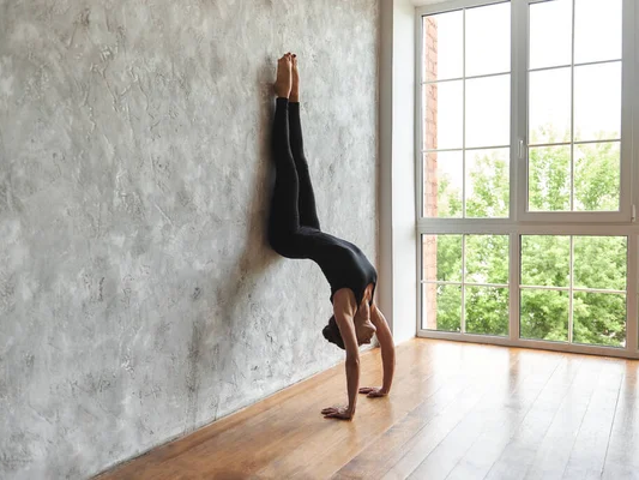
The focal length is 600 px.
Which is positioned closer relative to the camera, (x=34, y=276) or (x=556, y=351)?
(x=34, y=276)

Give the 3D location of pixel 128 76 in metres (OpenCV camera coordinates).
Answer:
(-0.76, -0.66, 2.39)

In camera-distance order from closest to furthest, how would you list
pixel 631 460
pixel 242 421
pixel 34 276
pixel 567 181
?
1. pixel 34 276
2. pixel 631 460
3. pixel 242 421
4. pixel 567 181

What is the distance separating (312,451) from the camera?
8.34 feet

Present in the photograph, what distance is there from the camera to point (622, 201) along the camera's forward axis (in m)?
4.18

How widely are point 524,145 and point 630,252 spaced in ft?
3.44

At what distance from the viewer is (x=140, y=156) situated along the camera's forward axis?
2457 millimetres

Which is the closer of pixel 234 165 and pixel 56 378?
pixel 56 378

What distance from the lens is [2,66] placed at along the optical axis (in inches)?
75.9

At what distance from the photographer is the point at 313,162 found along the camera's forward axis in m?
3.69

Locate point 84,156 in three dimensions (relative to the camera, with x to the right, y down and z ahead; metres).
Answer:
(-0.87, -0.31, 2.21)

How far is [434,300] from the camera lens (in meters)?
4.93

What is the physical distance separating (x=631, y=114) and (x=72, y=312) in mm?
3792

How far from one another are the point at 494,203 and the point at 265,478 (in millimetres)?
3043

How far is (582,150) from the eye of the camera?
4.32 meters

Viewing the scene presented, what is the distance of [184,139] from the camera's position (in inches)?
105

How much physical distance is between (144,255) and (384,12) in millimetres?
2951

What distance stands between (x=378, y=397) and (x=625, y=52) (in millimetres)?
2931

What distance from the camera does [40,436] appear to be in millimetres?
2085

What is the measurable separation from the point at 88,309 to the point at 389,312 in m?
2.70

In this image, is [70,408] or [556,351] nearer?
[70,408]

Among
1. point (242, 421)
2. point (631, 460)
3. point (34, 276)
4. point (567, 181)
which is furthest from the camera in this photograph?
point (567, 181)

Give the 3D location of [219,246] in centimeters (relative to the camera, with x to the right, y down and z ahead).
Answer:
(-48, 3, 291)
